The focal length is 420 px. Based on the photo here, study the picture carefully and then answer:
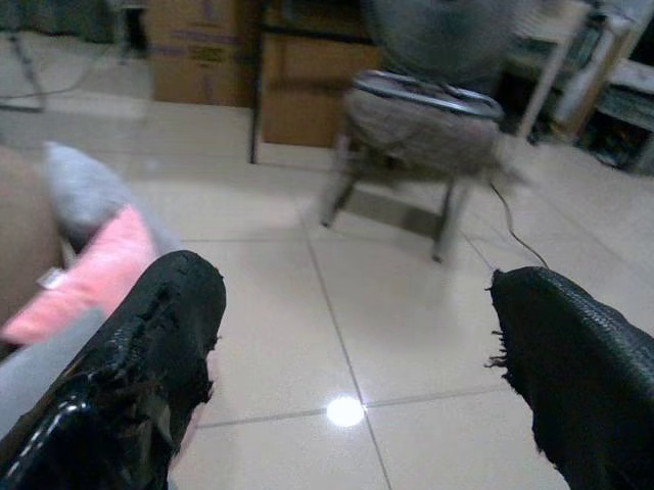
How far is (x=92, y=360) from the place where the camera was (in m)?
0.061

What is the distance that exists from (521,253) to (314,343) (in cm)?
79.5

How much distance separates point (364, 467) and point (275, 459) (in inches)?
6.13

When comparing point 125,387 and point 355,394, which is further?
point 355,394

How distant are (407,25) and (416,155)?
333 millimetres

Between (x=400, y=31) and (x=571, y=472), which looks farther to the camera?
(x=400, y=31)

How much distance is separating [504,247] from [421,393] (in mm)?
681

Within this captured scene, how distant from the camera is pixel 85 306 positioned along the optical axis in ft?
1.690

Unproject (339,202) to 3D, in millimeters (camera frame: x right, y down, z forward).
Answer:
(46, -134, 1404)

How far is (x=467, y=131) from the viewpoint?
3.281ft

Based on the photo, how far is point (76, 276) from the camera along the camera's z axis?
52.7 cm

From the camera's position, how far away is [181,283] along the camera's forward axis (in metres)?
0.078

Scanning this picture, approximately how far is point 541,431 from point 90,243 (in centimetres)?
65.5

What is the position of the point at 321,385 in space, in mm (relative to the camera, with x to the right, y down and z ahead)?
(-9, 289, 840)

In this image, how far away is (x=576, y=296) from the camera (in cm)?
7.7

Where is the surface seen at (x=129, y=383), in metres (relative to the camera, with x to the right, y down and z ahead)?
(-0.029, 0.021, 0.062)

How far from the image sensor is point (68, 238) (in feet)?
1.997

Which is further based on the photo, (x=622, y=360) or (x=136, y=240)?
(x=136, y=240)

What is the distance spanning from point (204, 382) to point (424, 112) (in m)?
1.037

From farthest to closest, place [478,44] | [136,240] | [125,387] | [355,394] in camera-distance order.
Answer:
[478,44], [355,394], [136,240], [125,387]

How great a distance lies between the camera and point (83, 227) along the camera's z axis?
601 mm

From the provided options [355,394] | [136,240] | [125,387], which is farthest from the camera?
[355,394]

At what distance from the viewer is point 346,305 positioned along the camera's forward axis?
1.018 metres
